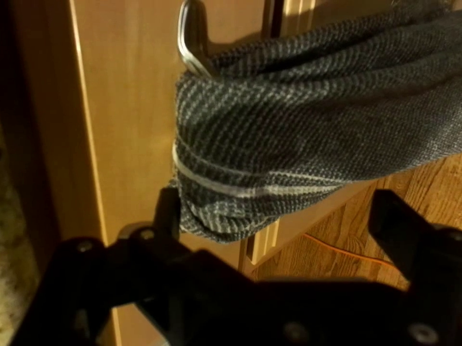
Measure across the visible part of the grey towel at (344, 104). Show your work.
True size ≈ 9.5 cm
Opposite edges: (315, 30), (373, 178)
Apparent size = √((373 − 315)² + (178 − 30)²) = 159 px
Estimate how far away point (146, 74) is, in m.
0.156
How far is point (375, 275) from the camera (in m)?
1.070
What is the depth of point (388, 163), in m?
0.221
